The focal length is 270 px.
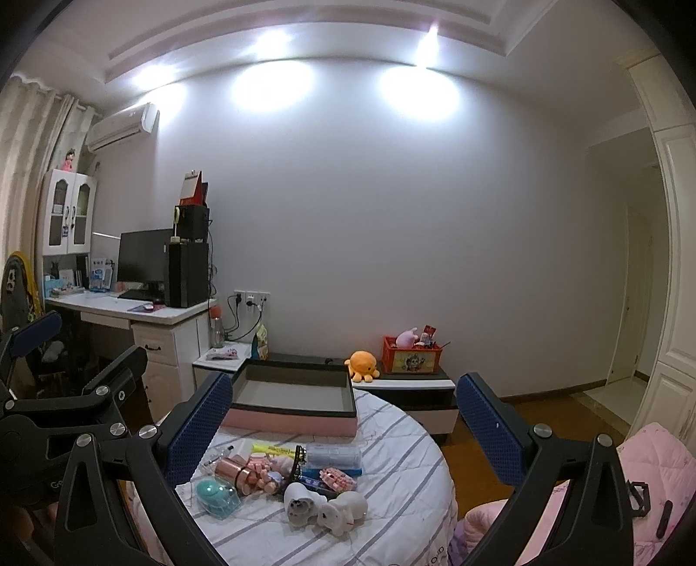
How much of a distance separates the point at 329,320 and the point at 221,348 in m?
0.70

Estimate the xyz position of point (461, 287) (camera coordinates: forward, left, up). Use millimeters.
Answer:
(1646, -782, 71)

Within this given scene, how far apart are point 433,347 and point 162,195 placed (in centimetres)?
212.2

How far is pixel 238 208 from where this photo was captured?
5.098ft

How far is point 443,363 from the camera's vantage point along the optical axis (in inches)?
67.63

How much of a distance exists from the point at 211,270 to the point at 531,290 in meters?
2.28

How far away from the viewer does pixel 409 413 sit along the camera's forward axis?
4.380ft

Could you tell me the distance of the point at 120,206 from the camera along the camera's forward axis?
1527 millimetres

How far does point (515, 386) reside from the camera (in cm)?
176.5

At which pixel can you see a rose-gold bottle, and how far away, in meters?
(232, 470), 0.304 meters

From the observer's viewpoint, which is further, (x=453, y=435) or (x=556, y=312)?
(x=556, y=312)

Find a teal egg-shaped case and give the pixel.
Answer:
(214, 494)

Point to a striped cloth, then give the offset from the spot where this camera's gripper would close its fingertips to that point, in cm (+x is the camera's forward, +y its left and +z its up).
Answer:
(391, 436), offset (34.9, -9.6, -23.7)

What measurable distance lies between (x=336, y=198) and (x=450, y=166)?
31.63 inches

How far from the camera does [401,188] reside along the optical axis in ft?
5.09

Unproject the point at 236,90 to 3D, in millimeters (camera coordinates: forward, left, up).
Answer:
(1419, 780, 1527)

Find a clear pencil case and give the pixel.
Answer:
[332, 457]

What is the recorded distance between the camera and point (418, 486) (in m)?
0.34

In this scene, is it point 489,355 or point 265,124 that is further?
point 489,355

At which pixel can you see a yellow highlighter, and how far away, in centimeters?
(272, 449), 40.4 centimeters

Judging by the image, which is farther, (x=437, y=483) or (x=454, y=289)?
(x=454, y=289)

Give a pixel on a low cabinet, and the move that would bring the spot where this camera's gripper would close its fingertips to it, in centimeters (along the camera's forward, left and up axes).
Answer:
(404, 383), offset (124.0, -33.2, -42.2)

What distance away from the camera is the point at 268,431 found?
1.536 feet
